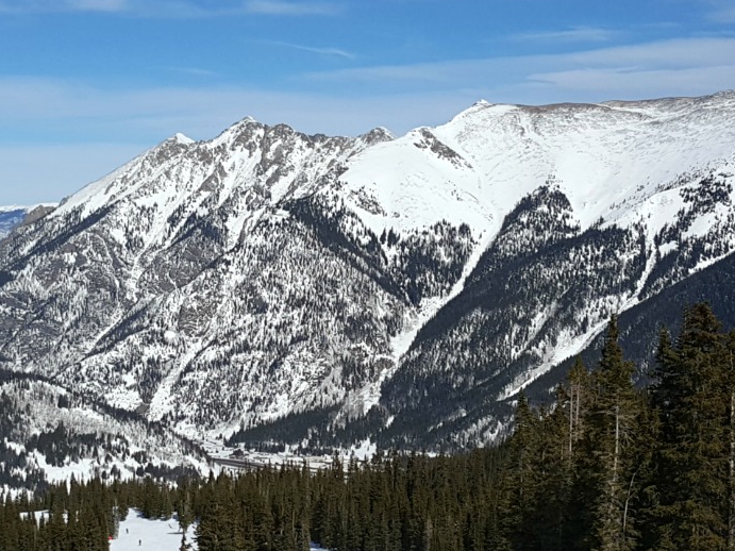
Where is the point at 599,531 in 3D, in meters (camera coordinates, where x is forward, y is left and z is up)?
(45.02, -8.52, -9.42)

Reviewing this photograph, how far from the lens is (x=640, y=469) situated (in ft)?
151

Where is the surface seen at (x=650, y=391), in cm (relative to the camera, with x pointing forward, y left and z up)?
(5083, -1158, -483)

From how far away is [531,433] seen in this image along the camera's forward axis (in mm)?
68349

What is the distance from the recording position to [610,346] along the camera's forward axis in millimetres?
51910

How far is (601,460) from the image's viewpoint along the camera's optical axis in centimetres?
4631

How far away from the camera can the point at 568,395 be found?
64.5 m

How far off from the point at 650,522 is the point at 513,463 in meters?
31.7

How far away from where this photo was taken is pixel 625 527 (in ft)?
148

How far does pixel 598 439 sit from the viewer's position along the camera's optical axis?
46.9m

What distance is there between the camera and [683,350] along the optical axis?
46106mm

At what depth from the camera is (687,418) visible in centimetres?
4451

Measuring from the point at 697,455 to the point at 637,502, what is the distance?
3.56 m

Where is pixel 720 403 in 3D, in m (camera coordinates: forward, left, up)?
(44.08, -12.50, -4.60)
